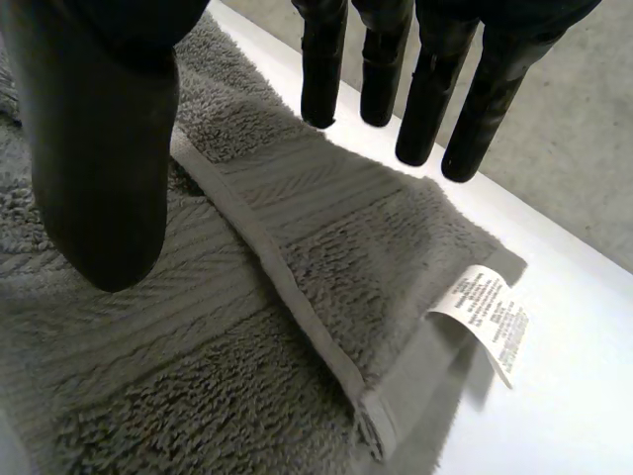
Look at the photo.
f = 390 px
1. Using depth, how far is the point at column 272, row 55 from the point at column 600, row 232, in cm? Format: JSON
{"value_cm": 53.2}
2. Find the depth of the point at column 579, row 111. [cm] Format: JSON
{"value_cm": 49.8}
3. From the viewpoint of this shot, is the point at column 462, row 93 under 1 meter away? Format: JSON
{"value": true}
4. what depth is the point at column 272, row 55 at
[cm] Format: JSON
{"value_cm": 59.7}
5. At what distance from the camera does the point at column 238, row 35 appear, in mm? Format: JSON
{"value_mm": 599}
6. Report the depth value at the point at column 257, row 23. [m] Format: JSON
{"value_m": 0.679}
